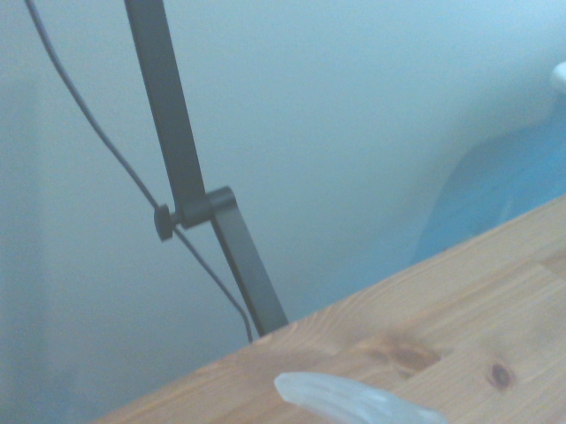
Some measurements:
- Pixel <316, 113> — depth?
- 79.5 cm
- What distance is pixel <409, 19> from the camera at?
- 79.4 cm
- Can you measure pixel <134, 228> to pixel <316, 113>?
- 30.8 cm
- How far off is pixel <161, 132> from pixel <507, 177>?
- 93.5 cm
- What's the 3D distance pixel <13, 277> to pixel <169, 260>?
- 20.4 cm
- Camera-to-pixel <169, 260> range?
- 78.8 cm
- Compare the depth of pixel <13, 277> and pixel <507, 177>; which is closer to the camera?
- pixel <13, 277>
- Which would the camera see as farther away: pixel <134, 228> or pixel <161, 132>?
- pixel <134, 228>
